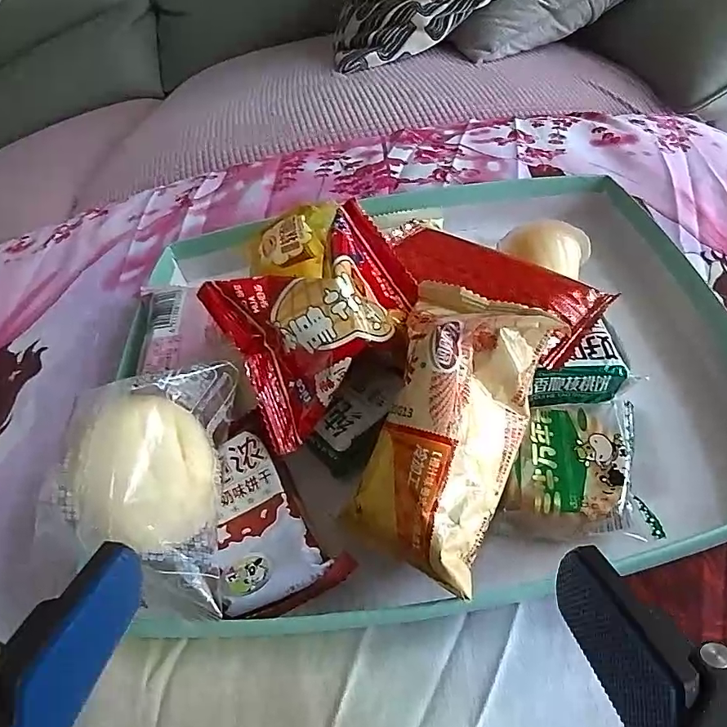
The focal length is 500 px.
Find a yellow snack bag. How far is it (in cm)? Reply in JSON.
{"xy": [433, 481], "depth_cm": 14.4}
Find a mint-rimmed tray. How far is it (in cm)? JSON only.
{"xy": [724, 466], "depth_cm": 17.0}
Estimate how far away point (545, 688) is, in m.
0.141
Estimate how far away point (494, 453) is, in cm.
15.1
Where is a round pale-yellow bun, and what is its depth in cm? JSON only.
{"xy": [142, 466], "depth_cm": 15.3}
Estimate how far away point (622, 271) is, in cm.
25.2
